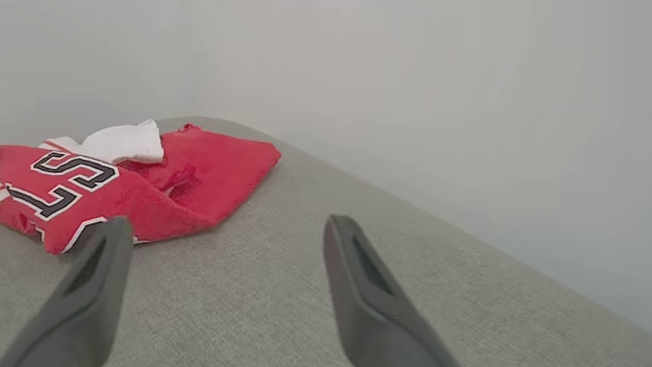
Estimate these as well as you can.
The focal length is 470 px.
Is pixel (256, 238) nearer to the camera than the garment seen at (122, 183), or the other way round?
the garment seen at (122, 183)

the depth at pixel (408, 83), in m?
about 0.535 m

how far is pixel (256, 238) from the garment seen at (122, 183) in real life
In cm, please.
about 10.7 cm

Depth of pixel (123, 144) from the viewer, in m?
about 0.359 m

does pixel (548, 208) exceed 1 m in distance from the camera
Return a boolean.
false

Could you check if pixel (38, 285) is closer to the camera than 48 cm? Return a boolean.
true

